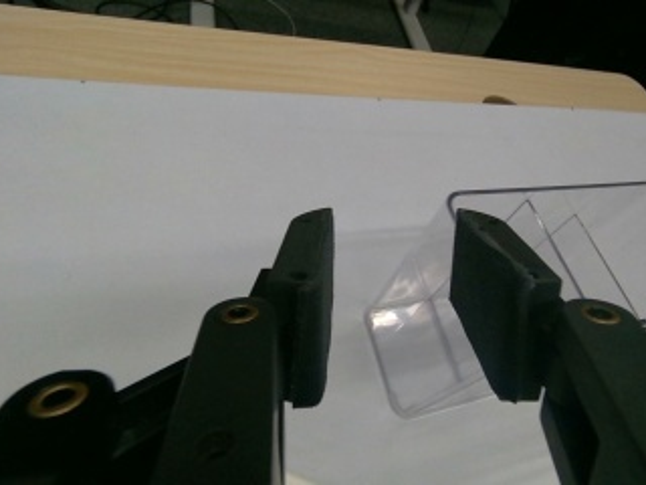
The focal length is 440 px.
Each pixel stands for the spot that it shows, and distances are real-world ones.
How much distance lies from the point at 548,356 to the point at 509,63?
457 millimetres

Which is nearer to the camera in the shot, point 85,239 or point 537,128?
point 85,239

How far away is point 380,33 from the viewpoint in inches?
60.75

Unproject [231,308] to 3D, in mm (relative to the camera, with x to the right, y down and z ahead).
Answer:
(-15, 11, 74)

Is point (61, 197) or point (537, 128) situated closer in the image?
point (61, 197)

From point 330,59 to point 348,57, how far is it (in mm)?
19

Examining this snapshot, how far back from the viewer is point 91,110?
0.269 meters

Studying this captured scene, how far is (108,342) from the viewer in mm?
201

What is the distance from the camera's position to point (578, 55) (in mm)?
1092

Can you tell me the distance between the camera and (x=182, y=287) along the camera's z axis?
0.728 feet

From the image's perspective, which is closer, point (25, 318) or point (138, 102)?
point (25, 318)

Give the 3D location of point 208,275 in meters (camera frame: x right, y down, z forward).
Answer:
(-0.057, 0.017, 0.228)

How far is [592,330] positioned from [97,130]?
272mm

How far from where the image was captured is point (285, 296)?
0.079 metres

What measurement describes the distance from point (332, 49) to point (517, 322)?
363mm

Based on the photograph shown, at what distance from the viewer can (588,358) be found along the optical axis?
5.9cm

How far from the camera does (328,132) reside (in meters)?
0.302
